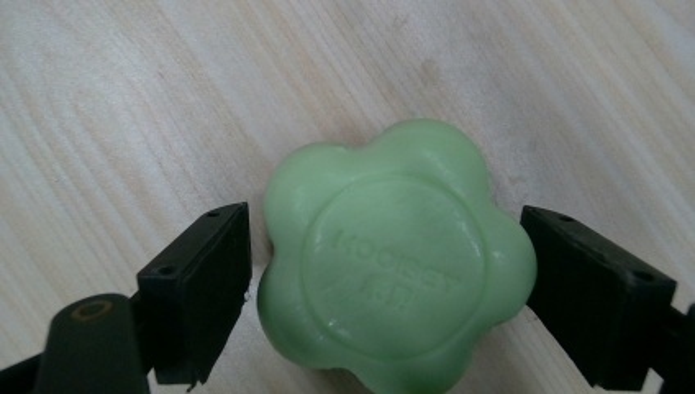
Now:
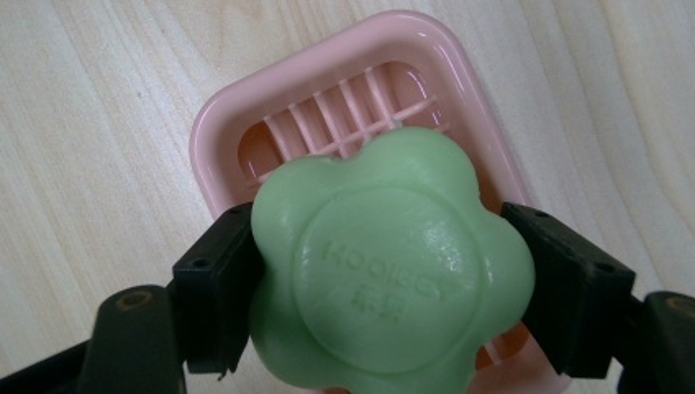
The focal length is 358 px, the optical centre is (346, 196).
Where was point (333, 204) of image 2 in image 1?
moved
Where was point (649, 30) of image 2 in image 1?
out of view
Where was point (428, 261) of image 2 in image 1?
moved
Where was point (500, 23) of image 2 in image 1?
out of view
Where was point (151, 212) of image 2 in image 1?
out of view
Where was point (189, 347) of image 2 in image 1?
on the gripper
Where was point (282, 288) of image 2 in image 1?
moved
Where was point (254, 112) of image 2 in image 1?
out of view
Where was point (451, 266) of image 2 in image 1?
moved
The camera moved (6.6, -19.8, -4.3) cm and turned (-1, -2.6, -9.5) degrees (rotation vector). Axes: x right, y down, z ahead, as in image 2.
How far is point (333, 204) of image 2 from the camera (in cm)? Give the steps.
Same point in image 1: it moved, so can't triangulate
Estimated depth ≈ 6.9 cm
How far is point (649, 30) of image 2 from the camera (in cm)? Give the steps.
Same point in image 1: out of view, so can't triangulate
Estimated depth ≈ 12.4 cm
